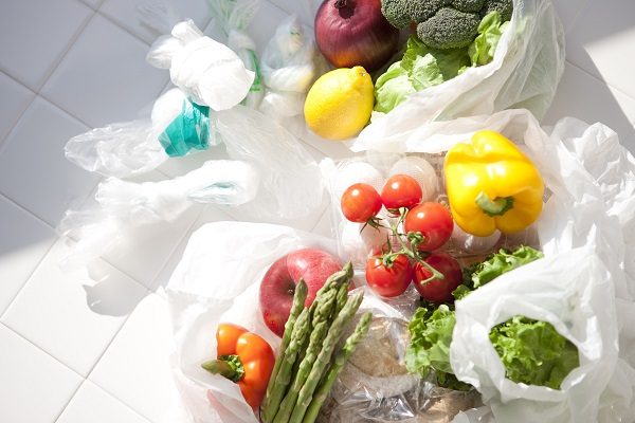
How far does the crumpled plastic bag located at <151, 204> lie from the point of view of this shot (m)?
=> 1.001m
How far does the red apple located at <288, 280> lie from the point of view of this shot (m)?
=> 0.961m
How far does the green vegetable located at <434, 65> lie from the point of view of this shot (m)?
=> 0.965m
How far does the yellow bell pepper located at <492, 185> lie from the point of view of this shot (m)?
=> 0.891m
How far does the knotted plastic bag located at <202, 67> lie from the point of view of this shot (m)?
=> 0.963m
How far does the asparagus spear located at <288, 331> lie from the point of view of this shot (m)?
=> 0.909m
